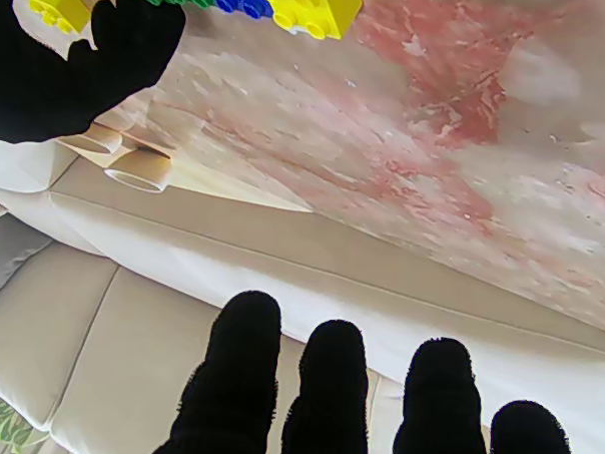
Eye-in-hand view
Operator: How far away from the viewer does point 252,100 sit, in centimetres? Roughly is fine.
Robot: ~39 centimetres
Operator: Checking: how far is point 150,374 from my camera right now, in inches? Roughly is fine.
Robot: ~24 inches
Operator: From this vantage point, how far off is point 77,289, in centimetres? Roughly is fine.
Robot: ~72 centimetres
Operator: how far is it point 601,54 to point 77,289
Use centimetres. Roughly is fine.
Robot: ~68 centimetres
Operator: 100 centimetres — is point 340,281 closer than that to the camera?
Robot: yes
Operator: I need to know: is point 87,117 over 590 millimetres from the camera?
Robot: no
